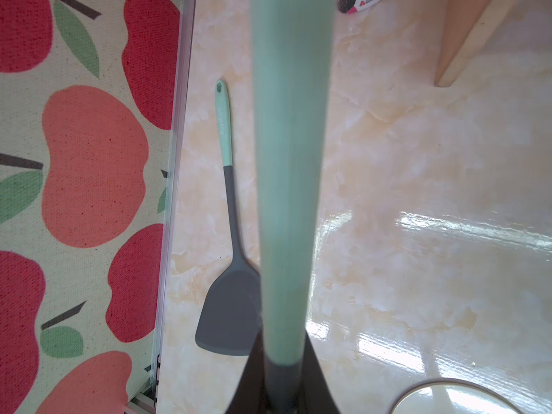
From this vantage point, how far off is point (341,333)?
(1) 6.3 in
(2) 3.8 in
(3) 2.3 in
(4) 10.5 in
(4)
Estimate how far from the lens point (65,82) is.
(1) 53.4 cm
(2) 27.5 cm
(2)
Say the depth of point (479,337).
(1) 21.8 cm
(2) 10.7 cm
(1)
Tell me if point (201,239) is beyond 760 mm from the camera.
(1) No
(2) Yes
(1)
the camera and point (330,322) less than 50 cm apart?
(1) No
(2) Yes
(2)
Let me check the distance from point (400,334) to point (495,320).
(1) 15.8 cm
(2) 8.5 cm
(2)
